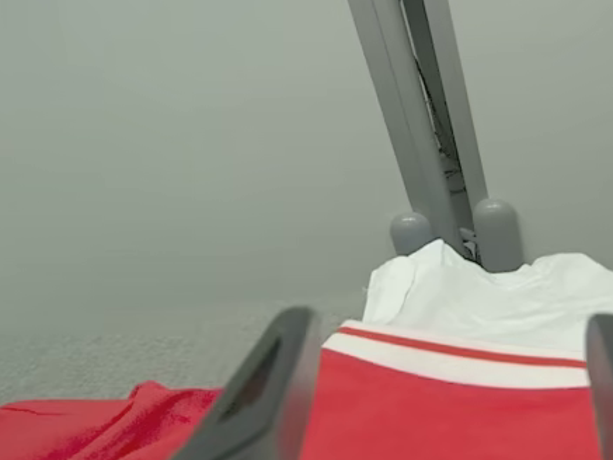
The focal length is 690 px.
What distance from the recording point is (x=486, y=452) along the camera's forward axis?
0.693 feet

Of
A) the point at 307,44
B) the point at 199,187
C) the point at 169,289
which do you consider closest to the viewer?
the point at 307,44

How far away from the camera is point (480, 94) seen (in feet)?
1.793

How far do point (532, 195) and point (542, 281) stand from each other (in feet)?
0.965

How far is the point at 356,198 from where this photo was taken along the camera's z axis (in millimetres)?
624

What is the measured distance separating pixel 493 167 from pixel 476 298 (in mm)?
307

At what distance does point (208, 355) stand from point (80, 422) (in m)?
0.071

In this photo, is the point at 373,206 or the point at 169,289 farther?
the point at 169,289

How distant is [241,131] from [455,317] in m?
0.380

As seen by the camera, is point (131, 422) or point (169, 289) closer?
point (131, 422)

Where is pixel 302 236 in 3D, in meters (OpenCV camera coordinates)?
(-0.002, 0.006, 0.660)

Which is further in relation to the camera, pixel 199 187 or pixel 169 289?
pixel 169 289

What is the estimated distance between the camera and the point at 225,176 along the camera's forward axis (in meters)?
0.650

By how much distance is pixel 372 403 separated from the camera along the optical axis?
244 millimetres

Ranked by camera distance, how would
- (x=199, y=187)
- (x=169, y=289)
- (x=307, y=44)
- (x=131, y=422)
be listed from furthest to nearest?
1. (x=169, y=289)
2. (x=199, y=187)
3. (x=307, y=44)
4. (x=131, y=422)

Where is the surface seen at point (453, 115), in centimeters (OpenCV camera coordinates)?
(12.0, -9.5, 56.4)

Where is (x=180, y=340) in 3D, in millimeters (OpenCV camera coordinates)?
(-63, 57, 371)

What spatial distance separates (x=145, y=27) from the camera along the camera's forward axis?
0.596 metres

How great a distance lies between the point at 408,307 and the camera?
285 mm

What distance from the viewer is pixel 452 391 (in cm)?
23.9

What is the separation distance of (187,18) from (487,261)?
31.7 cm

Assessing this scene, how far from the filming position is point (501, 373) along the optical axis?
239 millimetres

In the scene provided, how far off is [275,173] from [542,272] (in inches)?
13.98
